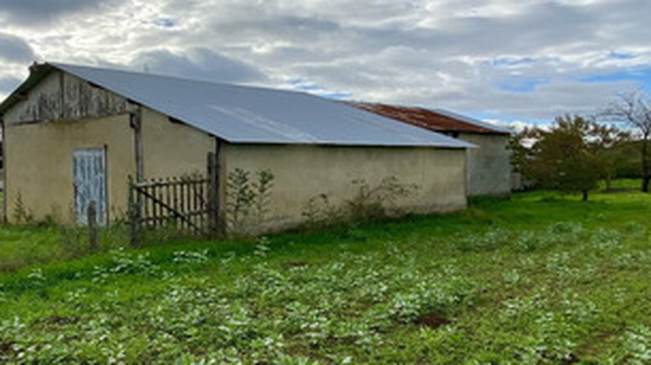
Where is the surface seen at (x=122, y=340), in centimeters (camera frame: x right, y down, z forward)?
(-194, 149, 569)

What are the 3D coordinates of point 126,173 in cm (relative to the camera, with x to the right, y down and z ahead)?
(-468, -19, 1396)

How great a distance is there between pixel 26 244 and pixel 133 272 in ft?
12.5

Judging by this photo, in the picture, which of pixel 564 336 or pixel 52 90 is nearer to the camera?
pixel 564 336

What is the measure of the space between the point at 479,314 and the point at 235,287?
2946 millimetres

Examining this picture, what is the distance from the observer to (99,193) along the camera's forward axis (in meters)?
14.5

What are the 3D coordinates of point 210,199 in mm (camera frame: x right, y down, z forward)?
(-2408, 351, 12394)

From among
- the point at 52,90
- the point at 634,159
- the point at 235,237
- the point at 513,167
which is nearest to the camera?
the point at 235,237

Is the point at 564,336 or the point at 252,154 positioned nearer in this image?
the point at 564,336

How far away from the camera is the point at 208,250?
35.5 feet

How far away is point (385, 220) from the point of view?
17.1m

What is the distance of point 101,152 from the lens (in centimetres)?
1448

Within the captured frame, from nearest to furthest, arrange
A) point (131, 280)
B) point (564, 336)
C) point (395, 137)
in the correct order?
1. point (564, 336)
2. point (131, 280)
3. point (395, 137)

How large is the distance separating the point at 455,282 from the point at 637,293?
2.09 metres

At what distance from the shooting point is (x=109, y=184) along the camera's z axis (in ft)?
47.1

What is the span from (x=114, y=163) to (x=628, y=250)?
10.7 meters

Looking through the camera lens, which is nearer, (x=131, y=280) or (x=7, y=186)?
(x=131, y=280)

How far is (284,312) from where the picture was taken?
22.7 ft

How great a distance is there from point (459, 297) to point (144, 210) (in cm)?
708

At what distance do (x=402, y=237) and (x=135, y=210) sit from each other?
593cm

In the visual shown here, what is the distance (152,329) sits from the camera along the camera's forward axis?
6.07 metres

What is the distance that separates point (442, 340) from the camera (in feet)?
19.7

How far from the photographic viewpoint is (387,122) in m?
21.2
